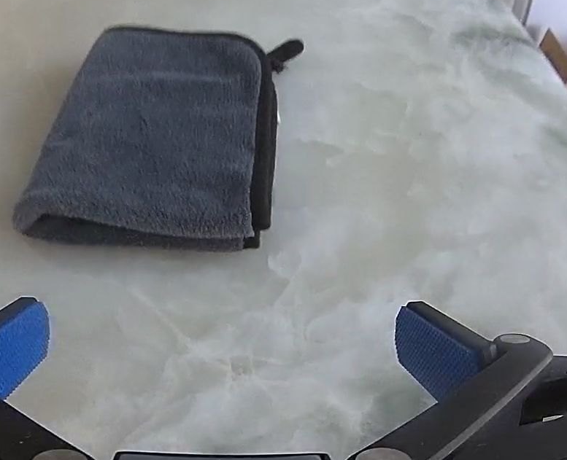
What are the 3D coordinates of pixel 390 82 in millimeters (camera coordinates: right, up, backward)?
(85, 112, -408)

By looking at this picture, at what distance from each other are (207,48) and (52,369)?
251 millimetres

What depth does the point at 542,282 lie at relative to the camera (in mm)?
291

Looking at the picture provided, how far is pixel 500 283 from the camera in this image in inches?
11.41

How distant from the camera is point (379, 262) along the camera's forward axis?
0.297 m

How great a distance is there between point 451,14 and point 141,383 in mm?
440

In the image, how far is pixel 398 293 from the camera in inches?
11.23

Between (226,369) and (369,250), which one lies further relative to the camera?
(369,250)

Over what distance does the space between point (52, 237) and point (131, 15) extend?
27.2 cm

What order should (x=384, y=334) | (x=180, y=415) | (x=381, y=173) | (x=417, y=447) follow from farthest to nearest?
(x=381, y=173), (x=384, y=334), (x=180, y=415), (x=417, y=447)

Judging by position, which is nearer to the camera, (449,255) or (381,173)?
(449,255)

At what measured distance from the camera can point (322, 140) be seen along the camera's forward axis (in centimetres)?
36.0

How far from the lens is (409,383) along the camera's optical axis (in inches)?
9.91

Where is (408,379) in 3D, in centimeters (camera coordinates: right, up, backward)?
(6.1, -7.2, -25.3)

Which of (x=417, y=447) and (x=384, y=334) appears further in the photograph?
(x=384, y=334)

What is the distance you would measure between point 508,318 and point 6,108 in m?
0.373

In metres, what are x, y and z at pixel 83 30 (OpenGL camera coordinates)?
(-0.180, 0.181, -0.450)

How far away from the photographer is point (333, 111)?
38.1cm

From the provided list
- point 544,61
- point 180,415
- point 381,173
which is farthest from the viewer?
point 544,61

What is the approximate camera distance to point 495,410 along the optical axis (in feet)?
0.238

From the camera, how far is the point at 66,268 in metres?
0.284

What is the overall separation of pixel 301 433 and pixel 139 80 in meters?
0.250

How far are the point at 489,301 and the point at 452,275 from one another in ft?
0.083
